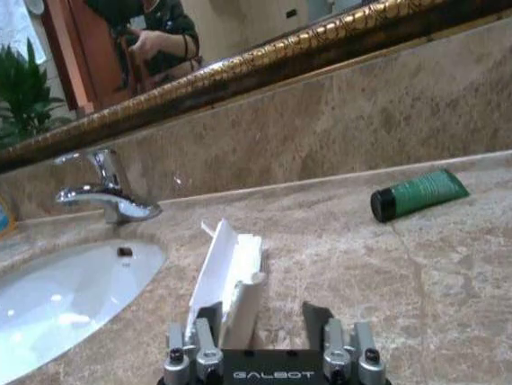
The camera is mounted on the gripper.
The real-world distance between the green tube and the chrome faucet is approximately 517 millimeters.
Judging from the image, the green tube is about 98 millimeters long.
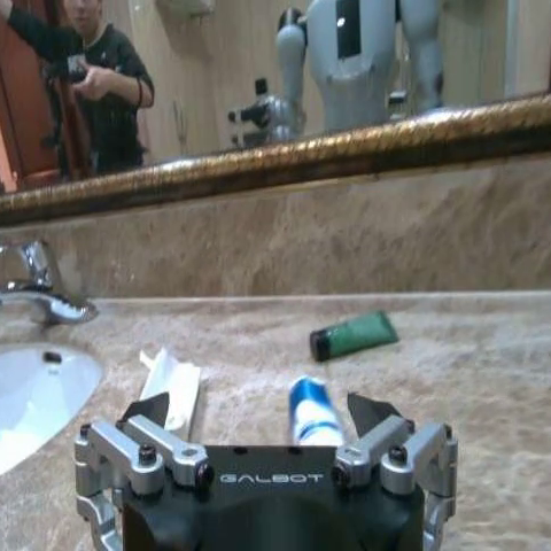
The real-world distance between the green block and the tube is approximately 151 millimeters.
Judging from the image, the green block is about 99 millimeters long.
